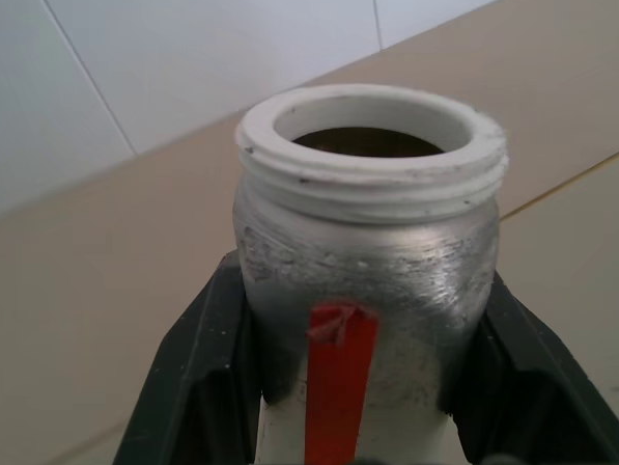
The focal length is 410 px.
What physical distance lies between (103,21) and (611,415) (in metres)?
0.585

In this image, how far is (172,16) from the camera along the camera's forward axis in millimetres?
503

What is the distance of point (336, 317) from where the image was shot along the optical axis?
0.057m

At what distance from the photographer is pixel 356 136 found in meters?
0.072

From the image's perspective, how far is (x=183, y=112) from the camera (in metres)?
0.561

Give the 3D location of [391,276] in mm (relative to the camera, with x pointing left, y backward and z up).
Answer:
(-11, -55, -6)

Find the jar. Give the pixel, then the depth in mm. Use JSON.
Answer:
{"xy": [362, 258], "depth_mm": 55}

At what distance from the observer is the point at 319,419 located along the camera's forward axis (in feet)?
0.220

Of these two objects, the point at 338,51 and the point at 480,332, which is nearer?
the point at 480,332

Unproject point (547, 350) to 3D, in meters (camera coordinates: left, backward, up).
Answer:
(-0.036, -0.062, -0.018)

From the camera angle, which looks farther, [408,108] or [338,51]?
[338,51]

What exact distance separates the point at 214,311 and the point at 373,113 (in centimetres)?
4.3

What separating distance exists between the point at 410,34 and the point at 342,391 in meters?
0.681

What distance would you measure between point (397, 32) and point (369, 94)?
0.637 metres

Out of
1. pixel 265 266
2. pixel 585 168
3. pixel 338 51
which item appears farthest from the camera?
pixel 338 51

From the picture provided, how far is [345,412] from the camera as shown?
0.216 ft

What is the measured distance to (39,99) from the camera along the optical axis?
493mm

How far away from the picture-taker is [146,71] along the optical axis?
522 mm
